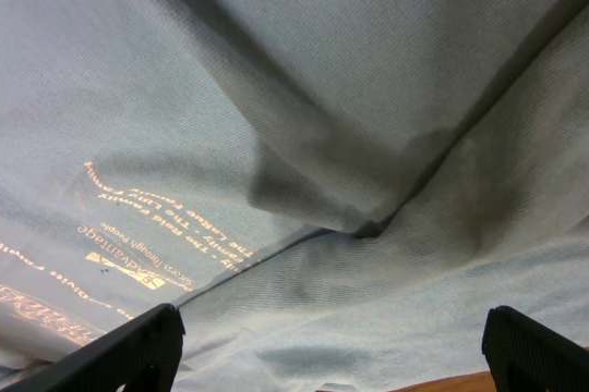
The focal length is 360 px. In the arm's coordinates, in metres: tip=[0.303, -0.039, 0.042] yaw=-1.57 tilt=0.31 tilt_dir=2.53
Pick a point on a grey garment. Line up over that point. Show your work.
Grey garment: pixel (424, 146)
Where the gripper would land: (355, 214)
Error right in the picture ≈ 0.021 m
Error up in the picture ≈ 0.028 m
Picture right, in the arm's axes = (cos(yaw), sin(yaw)) = (cos(-1.57), sin(-1.57)) = (0.001, -1.000)
Picture up, in the arm's axes = (-sin(yaw), cos(yaw)) = (1.000, 0.001)
Move = error right * picture right + error up * picture up = 0.021 * (0.001, -1.000) + 0.028 * (1.000, 0.001) = (0.028, -0.021) m
Target = tip + move = (0.303, -0.039) + (0.028, -0.021) = (0.331, -0.060) m
Distance to move = sqrt(0.028^2 + (-0.021)^2) = 0.035 m
Already lined up (within 0.02 m)? 0.035 >= 0.02, so no
